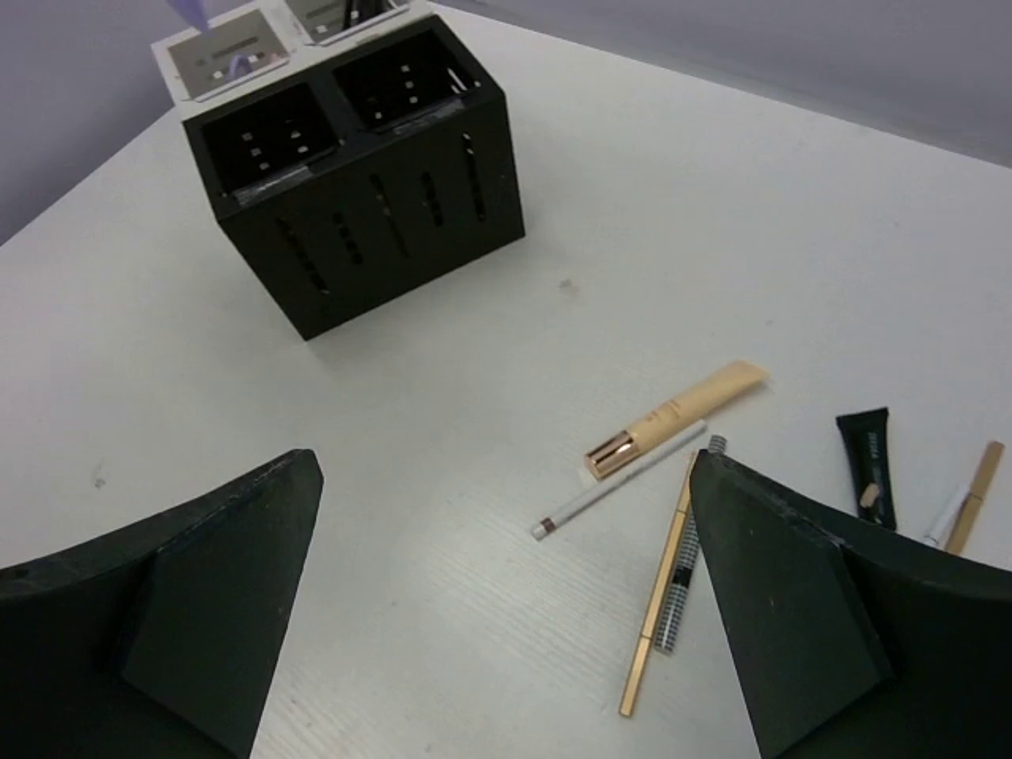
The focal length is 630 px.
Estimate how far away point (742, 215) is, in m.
0.47
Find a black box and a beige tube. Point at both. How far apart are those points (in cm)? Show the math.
Black box: at (359, 177), depth ≈ 37.4 cm
Beige tube: at (739, 375), depth ≈ 39.0 cm
Offset across the image ≈ 26.3 cm
Depth offset = 39.0 - 37.4 = 1.6 cm
Total distance = √(offset across the image² + depth offset²) = √(26.3² + 1.6²) = 26.3 cm
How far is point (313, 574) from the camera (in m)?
0.37
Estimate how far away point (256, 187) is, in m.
0.36
